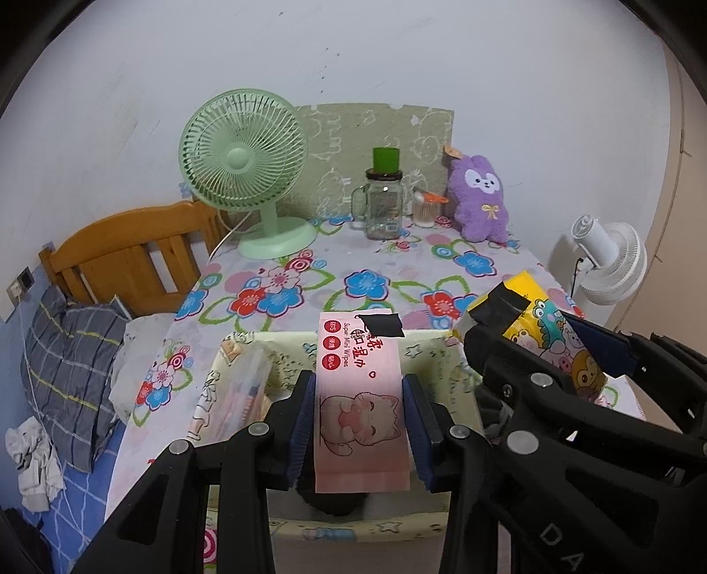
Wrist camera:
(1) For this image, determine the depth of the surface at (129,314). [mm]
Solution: Approx. 687 mm.
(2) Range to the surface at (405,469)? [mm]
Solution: Approx. 101 mm.
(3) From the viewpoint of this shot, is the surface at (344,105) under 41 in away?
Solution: Yes.
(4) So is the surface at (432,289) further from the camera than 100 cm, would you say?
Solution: No.
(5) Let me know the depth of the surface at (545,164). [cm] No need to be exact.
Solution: Approx. 55 cm.
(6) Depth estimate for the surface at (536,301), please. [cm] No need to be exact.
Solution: Approx. 11 cm.
